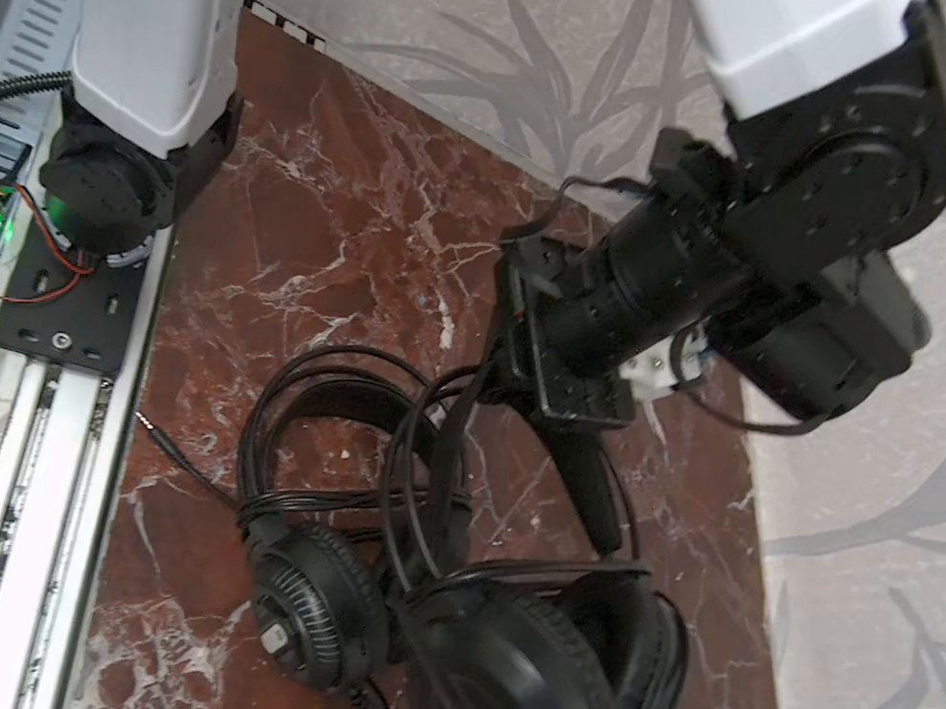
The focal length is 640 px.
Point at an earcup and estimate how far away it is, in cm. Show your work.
Position in the image: (321, 603)
Endpoints: (280, 538), (353, 682)
Apparent size = √((353 − 280)² + (682 − 538)²) = 161 px
True size ≈ 9.0 cm
Distance from the camera = focal length × true size / apparent size = 640 × 9.0 / 161 = 35.8 cm
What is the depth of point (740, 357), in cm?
31.0
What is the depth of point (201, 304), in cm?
47.4
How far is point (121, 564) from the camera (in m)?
0.40
